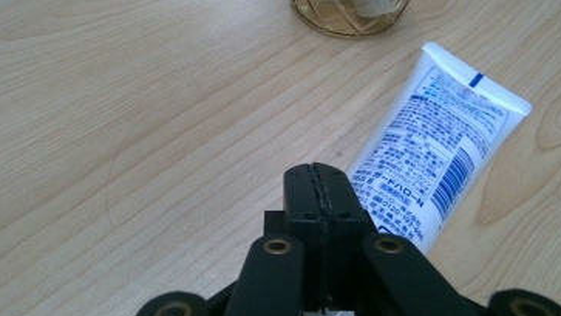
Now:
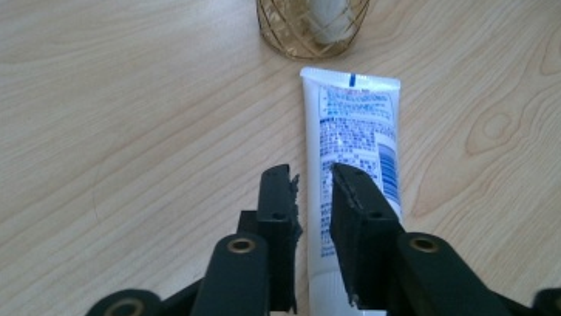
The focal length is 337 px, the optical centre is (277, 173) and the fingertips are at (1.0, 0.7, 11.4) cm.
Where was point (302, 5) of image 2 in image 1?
out of view
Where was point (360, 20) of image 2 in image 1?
out of view
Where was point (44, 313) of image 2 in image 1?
out of view
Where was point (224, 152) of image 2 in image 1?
[256, 146]
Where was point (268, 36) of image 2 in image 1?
[302, 8]
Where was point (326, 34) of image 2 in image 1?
[374, 6]
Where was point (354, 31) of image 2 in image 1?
[405, 2]
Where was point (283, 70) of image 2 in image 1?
[320, 48]
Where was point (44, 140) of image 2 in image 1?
[47, 130]
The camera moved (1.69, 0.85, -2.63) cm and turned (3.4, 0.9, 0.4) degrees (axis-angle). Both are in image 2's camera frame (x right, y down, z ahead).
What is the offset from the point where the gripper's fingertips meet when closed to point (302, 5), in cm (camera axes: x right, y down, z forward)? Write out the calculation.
In image 1: out of view, so can't triangulate
Estimated depth ≈ 19.3 cm
Right of the camera = (x - centre x) * depth / focal length = (302 - 277) * 19.3 / 337 = 1.4 cm
Down from the camera = (y - centre y) * depth / focal length = (5 - 173) * 19.3 / 337 = -9.6 cm
Offset = (right, down, depth) - fingertips = (1.4, -9.6, 19.3) - (1.0, 0.7, 11.4) = (0.4, -10.3, 7.9) cm
Between the fingers? no
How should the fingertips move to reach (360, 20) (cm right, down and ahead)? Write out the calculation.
In image 1: out of view, so can't triangulate
Estimated depth ≈ 21.2 cm
Right of the camera = (x - centre x) * depth / focal length = (360 - 277) * 21.2 / 337 = 5.2 cm
Down from the camera = (y - centre y) * depth / focal length = (20 - 173) * 21.2 / 337 = -9.6 cm
Offset = (right, down, depth) - fingertips = (5.2, -9.6, 21.2) - (1.0, 0.7, 11.4) = (4.2, -10.3, 9.8) cm
Between the fingers? no
